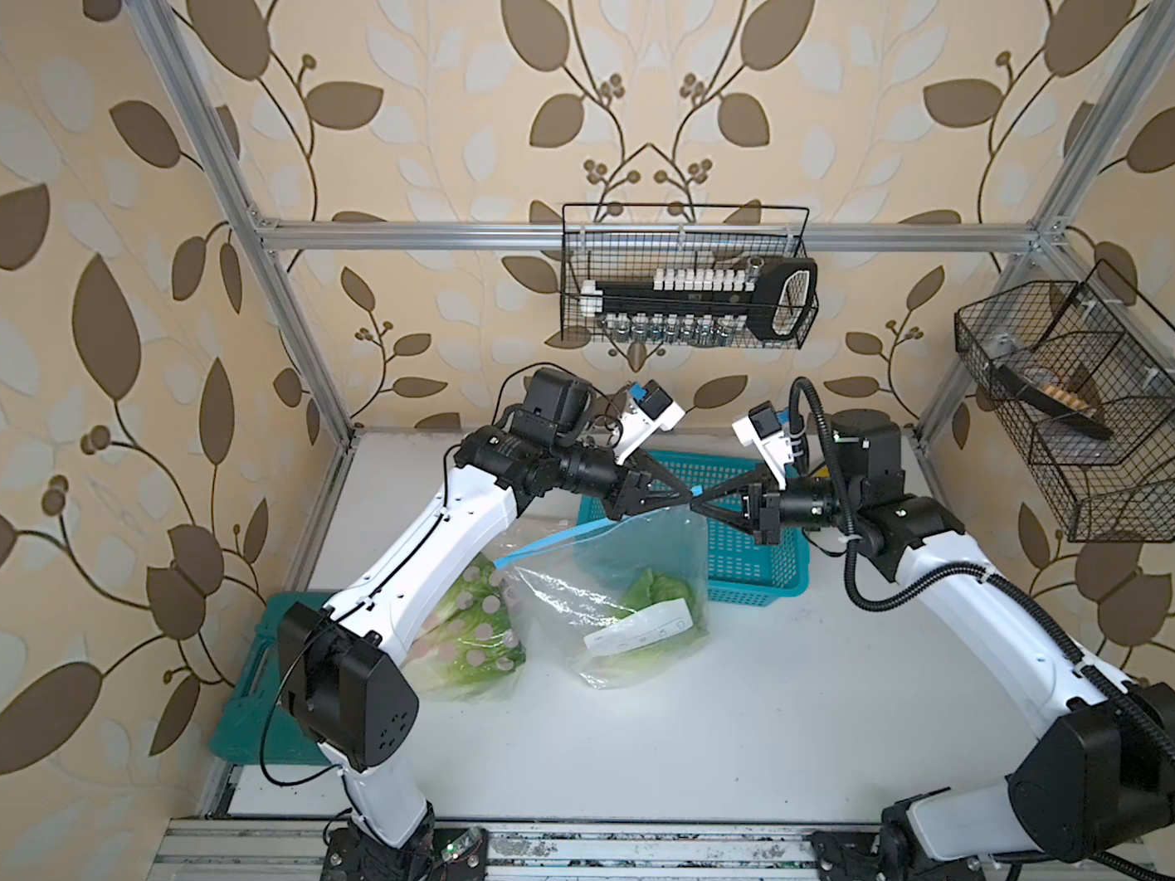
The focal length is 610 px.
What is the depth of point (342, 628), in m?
0.459
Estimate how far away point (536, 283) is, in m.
0.995
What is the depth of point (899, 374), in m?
1.146
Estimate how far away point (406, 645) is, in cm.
48.6
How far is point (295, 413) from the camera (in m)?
1.137
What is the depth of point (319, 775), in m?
0.492
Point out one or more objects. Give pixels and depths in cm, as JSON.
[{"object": "dark tool in basket", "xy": [1081, 422], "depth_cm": 76.4}]
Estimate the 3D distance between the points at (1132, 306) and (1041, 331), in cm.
10.4
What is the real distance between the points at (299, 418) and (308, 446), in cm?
5.8
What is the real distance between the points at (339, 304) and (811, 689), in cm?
98.5
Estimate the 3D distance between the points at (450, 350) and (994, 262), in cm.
92.5
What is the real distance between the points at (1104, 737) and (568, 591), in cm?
51.6
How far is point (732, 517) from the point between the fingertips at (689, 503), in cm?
5.2
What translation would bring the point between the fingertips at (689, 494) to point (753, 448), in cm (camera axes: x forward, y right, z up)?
-5.2, 6.0, 5.0
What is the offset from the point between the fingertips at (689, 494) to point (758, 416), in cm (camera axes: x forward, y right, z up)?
-6.0, 6.3, 8.4
